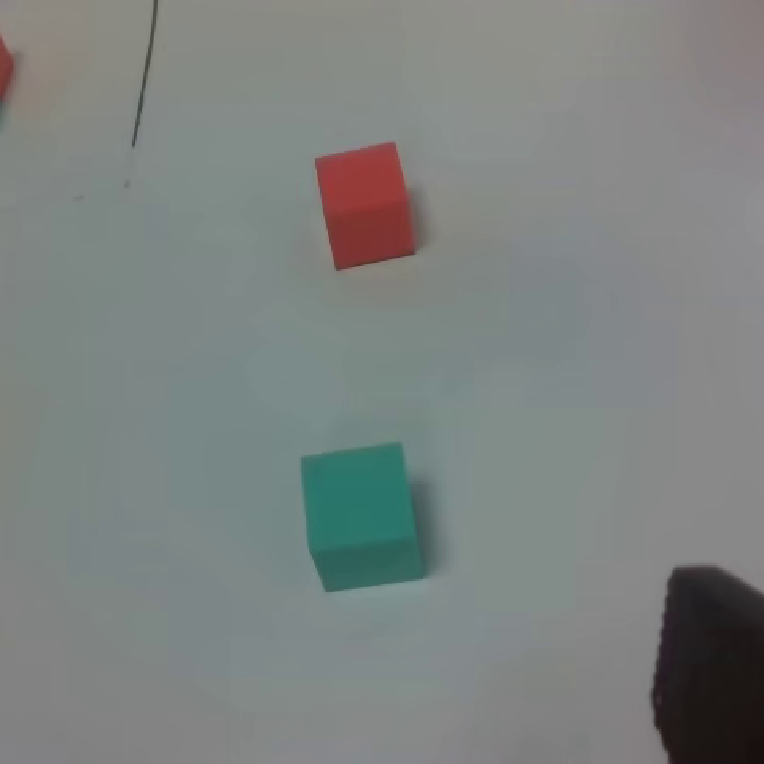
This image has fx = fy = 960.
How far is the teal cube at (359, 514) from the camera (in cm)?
36.3
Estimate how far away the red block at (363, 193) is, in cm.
46.7
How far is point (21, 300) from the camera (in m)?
0.50
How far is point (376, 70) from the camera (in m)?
0.57
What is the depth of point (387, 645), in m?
0.35
